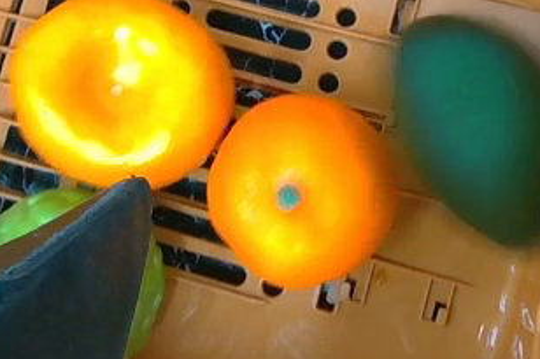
<question>Would shifting the orange fruit @ x=302, y=184 a little to the right in the picture bring it closer to the green avocado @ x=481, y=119 there? Answer in JSON.</question>
<answer>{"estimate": "yes"}</answer>
<question>Rotating the picture 90 degrees counterclockwise, which would sit farther left, the green avocado or the orange fruit @ x=302, y=184? Answer in JSON.</question>
<answer>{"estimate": "the green avocado"}</answer>
<question>If the camera pans left, does the green avocado leave the frame earlier or later than whatever is at the centre right now? Answer in JSON.</question>
<answer>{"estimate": "earlier"}</answer>
<question>When a scanner sweeps this picture from top to bottom, does it reach the orange fruit @ x=302, y=184 later than the green avocado? Answer in JSON.</question>
<answer>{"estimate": "yes"}</answer>
